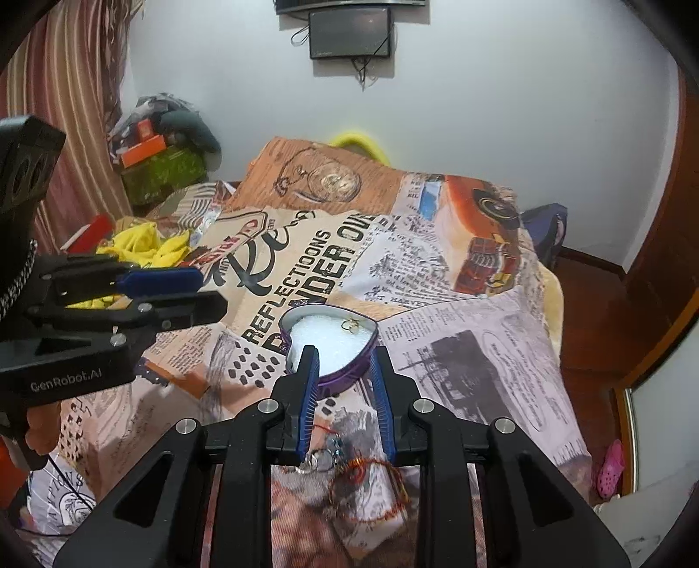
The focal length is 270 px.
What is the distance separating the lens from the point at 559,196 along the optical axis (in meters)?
1.110

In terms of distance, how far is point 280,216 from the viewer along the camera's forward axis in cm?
54.6

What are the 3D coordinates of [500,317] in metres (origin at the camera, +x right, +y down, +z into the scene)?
(0.205, 0.037, 0.303)

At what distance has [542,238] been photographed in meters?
1.053

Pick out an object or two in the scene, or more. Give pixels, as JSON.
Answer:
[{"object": "silver ring", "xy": [320, 461]}, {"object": "red-orange thread bracelet", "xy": [371, 490]}]

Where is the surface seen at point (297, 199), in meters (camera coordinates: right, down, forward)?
(-0.097, -0.198, 0.575)

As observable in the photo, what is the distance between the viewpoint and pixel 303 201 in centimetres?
57.3

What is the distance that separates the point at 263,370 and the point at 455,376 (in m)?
0.197

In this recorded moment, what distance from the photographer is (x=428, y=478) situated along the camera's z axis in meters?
0.051

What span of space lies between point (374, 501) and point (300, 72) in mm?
1615

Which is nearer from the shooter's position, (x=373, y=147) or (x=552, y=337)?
(x=552, y=337)

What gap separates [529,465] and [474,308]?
302 millimetres

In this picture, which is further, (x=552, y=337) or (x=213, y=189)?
(x=213, y=189)

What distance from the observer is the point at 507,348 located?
0.861 ft

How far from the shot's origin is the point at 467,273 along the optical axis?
0.388 m

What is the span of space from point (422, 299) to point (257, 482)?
0.313 metres

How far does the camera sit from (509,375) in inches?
9.20

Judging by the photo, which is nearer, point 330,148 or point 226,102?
point 330,148
